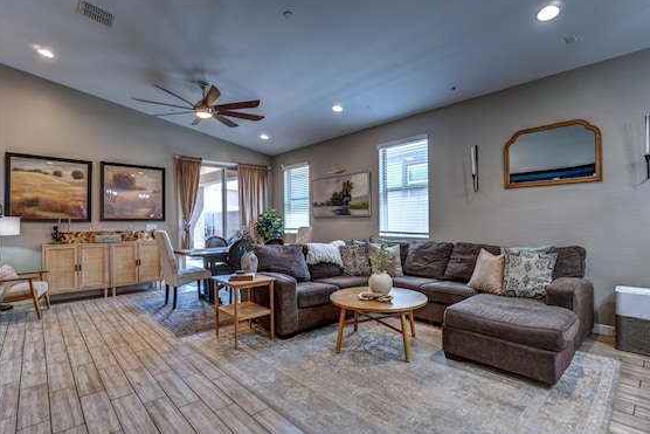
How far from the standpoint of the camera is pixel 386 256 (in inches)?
138

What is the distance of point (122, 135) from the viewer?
578cm

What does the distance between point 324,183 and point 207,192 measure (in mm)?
2675

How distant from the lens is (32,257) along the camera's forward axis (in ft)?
16.3

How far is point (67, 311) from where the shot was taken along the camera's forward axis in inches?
177

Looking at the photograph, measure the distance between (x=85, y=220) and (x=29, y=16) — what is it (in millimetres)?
3006

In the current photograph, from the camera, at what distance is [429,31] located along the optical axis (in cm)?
300

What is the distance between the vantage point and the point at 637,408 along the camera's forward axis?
198cm

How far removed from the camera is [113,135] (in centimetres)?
570

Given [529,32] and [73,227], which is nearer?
[529,32]

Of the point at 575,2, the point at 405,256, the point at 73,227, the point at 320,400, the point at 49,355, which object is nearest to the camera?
the point at 320,400

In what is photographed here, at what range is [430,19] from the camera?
9.36 ft

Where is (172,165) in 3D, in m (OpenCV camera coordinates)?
(-3.01, -1.01, 6.34)

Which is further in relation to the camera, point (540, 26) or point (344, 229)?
point (344, 229)

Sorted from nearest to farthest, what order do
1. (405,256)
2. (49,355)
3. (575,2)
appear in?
1. (575,2)
2. (49,355)
3. (405,256)

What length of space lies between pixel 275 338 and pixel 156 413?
139 centimetres

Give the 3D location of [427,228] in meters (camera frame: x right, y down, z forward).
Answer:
(1.55, 0.18, 4.69)

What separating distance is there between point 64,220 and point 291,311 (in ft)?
14.6

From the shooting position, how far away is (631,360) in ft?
8.62

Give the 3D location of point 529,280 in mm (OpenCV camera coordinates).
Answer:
(2038, 633, 3068)

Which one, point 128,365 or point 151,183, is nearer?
point 128,365

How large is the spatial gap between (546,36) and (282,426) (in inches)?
154

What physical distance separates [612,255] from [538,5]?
2.52 meters
